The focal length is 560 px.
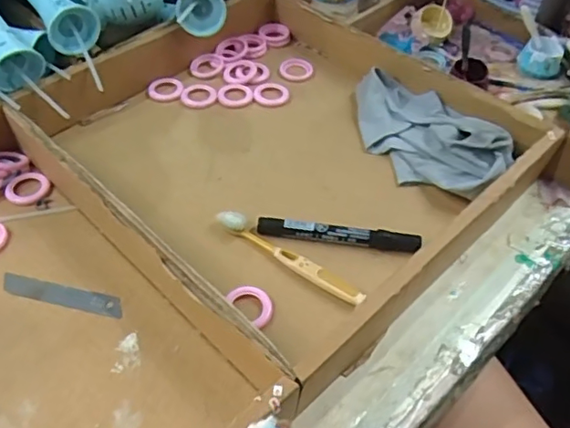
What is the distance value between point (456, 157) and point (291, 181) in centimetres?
15.1

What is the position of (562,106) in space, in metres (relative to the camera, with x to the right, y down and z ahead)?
(0.295, -0.115, 0.600)

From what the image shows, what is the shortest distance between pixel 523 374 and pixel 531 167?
0.633 metres

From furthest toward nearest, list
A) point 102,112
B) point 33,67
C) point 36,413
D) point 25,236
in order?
point 102,112
point 33,67
point 25,236
point 36,413

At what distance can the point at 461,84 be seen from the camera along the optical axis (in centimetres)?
54.9

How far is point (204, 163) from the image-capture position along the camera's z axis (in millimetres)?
520

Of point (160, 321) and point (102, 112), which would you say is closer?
point (160, 321)

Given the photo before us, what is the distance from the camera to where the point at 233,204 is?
486mm

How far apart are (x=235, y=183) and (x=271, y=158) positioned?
0.046 metres

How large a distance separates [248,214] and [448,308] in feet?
0.589

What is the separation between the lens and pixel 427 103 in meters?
0.569

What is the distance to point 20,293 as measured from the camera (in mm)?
419

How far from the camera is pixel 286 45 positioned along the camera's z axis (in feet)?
2.183

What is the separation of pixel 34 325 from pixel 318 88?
375 mm

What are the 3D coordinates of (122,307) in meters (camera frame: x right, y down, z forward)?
(-0.122, 0.070, 0.416)

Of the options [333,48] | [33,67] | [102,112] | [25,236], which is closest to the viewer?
[25,236]

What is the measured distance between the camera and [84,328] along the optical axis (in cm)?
40.1

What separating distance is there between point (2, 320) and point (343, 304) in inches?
9.89

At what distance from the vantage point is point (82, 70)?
0.524 meters

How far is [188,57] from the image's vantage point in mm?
618

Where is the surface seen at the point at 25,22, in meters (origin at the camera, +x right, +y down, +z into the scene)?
(-0.286, -0.210, 0.602)

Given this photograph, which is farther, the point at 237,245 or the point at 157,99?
the point at 157,99

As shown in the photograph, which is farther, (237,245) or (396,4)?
(396,4)
